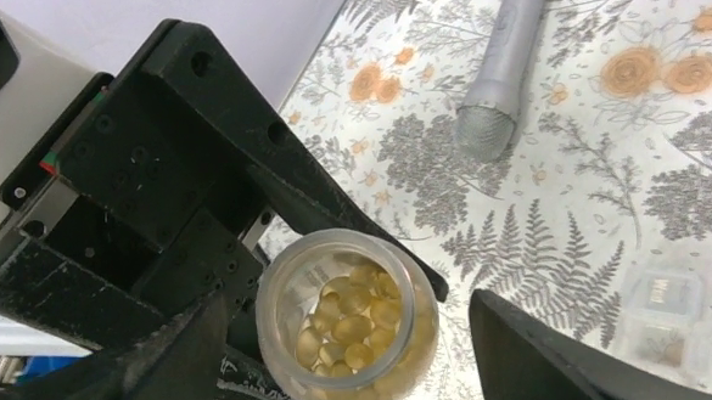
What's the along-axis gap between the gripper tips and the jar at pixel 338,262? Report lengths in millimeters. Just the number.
7
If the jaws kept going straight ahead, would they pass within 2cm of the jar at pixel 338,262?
yes
